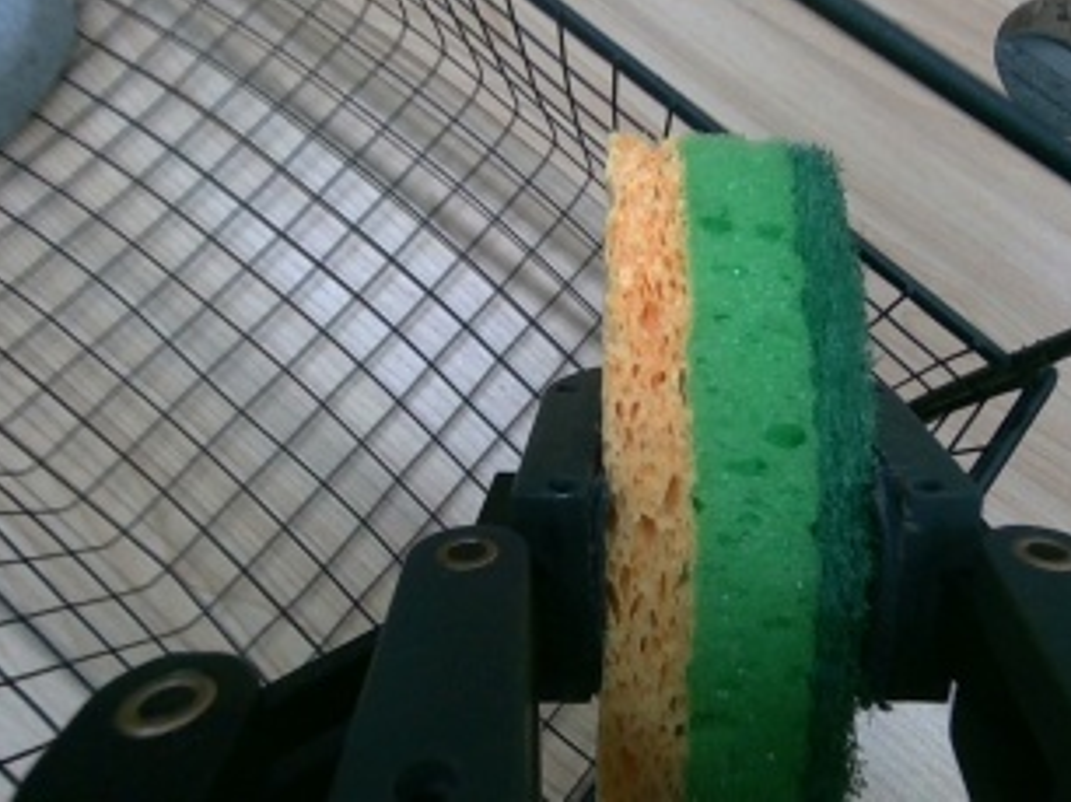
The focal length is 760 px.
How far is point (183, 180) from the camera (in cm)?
19.6
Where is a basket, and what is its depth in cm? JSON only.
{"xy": [257, 281], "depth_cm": 19.1}
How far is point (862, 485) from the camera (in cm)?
7.6
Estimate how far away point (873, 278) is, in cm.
20.4
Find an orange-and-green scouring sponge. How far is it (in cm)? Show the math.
Pixel: (736, 330)
Endpoints: (606, 468), (868, 471)
Apparent span = sqrt((868 - 606)^2 + (471 - 468)^2) = 262 px
Real span: about 2.7 cm
Distance from the camera = focal length * real span / apparent span = 760 * 2.7 / 262 = 7.8 cm
